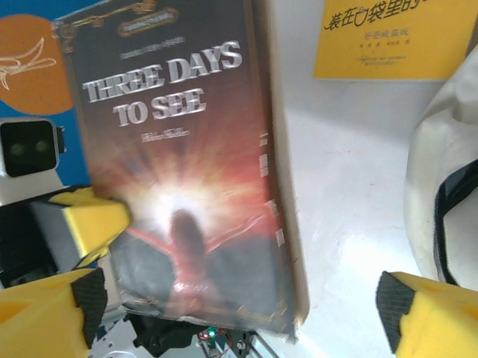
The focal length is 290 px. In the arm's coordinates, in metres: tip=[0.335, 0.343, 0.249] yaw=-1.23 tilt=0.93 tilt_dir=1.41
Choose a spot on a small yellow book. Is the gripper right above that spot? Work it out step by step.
Small yellow book: pixel (396, 37)
Going straight down, the gripper lands at: (453, 207)
Offset right in the image: about -0.043 m
Offset up in the image: about 0.146 m
Image right, in the arm's axes = (cos(yaw), sin(yaw)) = (cos(-1.23), sin(-1.23)) = (0.334, -0.942)
Image up, in the arm's axes = (-sin(yaw), cos(yaw)) = (0.942, 0.334)
Move = offset right * image right + offset up * image up = -0.043 * (0.334, -0.942) + 0.146 * (0.942, 0.334) = (0.123, 0.089) m
Goal = tip + move = (0.335, 0.343) + (0.123, 0.089) = (0.458, 0.432) m
Length of the move = sqrt(0.123^2 + 0.089^2) = 0.152 m
Lined up (within 0.02 m)? 0.152 >= 0.02, so no
